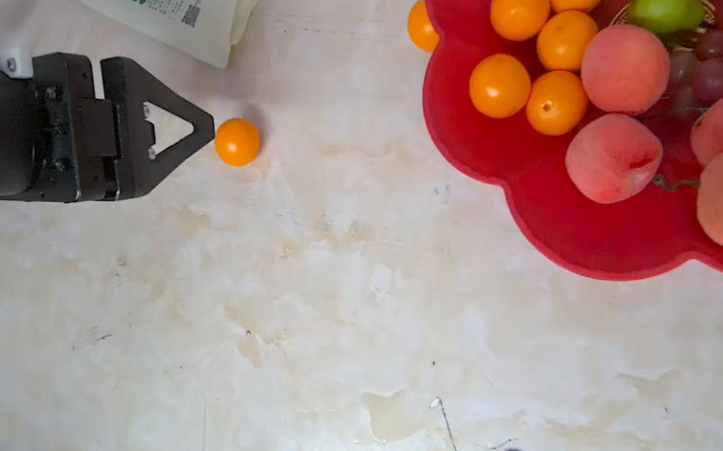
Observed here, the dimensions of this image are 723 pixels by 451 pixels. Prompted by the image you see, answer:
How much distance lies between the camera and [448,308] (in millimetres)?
297

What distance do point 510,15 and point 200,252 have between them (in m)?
0.274

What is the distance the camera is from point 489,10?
0.274 meters

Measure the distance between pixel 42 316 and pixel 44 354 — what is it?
31mm

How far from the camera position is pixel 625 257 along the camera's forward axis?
215 millimetres

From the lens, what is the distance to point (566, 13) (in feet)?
0.838

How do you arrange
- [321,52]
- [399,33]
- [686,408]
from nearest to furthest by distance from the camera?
[686,408] < [399,33] < [321,52]

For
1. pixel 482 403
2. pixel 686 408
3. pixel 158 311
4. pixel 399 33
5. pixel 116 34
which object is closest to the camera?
pixel 686 408

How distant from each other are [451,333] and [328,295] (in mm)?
88

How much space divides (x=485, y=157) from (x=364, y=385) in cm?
15.7

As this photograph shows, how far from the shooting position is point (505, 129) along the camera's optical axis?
0.863 feet

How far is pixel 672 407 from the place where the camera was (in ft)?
0.792

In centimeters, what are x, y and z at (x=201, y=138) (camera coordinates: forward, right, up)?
(31.1, -10.0, 5.2)

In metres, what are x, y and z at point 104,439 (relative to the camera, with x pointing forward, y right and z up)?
(0.407, -0.205, -0.159)

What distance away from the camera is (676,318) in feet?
0.800

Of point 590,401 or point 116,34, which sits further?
point 116,34

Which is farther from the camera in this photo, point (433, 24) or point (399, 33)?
point (399, 33)

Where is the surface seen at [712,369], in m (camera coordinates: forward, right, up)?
(0.235, 0.175, -0.067)

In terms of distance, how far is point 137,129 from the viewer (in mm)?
256

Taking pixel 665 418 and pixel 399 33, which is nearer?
pixel 665 418

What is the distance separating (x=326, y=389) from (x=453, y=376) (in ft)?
0.285

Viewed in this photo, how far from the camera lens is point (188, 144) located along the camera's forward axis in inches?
11.74

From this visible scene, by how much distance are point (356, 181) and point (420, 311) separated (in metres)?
0.093
